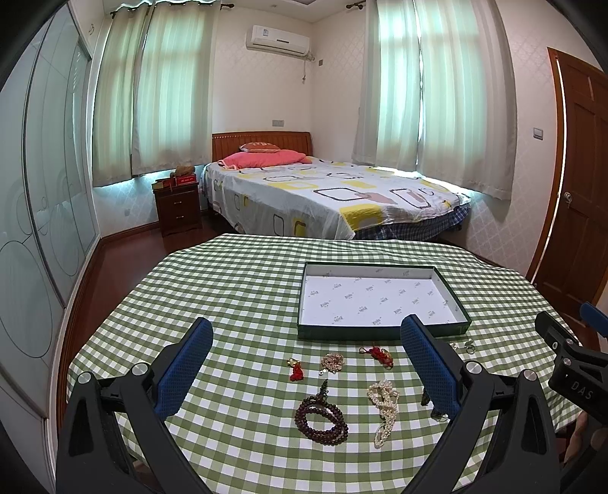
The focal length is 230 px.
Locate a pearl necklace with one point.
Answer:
(385, 407)

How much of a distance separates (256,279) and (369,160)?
2098mm

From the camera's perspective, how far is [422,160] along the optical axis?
1.777 meters

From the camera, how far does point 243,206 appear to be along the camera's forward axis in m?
1.473

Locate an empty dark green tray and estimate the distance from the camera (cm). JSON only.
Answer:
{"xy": [380, 333], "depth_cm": 36.2}

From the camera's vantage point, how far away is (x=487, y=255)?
154.7cm

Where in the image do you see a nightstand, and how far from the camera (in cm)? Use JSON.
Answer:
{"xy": [178, 207], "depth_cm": 199.5}

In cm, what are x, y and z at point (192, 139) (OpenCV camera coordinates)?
(-122.7, -122.6, 206.1)

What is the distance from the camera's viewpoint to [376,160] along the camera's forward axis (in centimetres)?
211.9

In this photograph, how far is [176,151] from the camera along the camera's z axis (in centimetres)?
201.1

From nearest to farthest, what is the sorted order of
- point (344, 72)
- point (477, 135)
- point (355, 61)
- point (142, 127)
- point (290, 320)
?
point (290, 320) < point (477, 135) < point (142, 127) < point (355, 61) < point (344, 72)

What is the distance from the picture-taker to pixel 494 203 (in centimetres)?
138.3

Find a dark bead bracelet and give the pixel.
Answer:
[321, 419]

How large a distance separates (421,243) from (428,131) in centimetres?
146.0

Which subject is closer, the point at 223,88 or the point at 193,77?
the point at 193,77

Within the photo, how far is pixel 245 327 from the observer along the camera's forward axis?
1.310ft

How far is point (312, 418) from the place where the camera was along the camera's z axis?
0.248 metres

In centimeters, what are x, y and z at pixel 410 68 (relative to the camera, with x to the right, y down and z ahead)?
(93.9, -167.9, 145.4)

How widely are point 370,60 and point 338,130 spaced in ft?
3.279

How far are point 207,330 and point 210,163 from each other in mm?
2550

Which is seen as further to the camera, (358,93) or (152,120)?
(358,93)
